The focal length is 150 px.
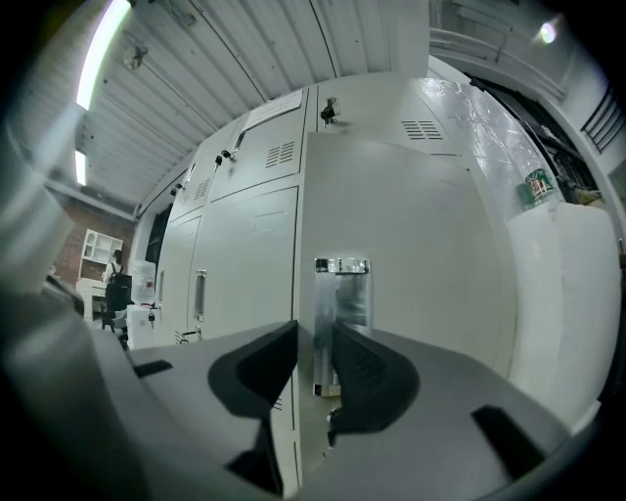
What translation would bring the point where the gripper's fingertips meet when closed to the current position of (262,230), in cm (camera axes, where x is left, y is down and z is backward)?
(8.4, -9.0, -13.9)

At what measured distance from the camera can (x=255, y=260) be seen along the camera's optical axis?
0.774ft

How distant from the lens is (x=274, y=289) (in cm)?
21.3

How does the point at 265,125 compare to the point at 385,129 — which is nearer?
the point at 385,129

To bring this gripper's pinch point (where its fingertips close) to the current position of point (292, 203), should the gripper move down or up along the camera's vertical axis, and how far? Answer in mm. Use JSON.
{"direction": "up", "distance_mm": 134}

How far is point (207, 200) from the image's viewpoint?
34.0cm

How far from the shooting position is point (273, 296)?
21.1cm

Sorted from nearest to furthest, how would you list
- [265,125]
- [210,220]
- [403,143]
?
[403,143], [210,220], [265,125]

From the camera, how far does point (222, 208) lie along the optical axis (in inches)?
11.92

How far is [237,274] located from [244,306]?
2.29 inches

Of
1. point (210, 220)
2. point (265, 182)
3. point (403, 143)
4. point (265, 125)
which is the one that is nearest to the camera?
point (403, 143)

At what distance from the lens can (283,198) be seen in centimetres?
24.7

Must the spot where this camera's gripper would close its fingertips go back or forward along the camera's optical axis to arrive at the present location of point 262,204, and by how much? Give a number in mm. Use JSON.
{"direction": "forward", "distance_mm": 154}

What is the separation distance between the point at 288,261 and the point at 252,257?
0.229 ft

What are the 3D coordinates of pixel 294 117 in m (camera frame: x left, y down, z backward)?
(0.054, -0.350, -0.308)

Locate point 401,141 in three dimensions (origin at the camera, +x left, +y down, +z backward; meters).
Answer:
(-0.149, -0.192, -0.201)

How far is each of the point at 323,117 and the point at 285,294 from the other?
0.338 meters

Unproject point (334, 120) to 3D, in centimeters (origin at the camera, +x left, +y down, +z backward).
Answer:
(-3.9, -28.1, -25.6)

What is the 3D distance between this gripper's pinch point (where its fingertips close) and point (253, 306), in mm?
148

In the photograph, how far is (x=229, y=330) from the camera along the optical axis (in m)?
0.225

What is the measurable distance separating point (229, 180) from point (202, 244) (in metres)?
0.171

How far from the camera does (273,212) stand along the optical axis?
0.809ft

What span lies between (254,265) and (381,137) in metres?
0.318

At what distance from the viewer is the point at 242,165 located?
32.1cm

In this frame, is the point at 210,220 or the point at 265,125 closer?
the point at 210,220

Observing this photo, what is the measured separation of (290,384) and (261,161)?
16.79 inches

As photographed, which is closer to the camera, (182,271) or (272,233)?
(272,233)
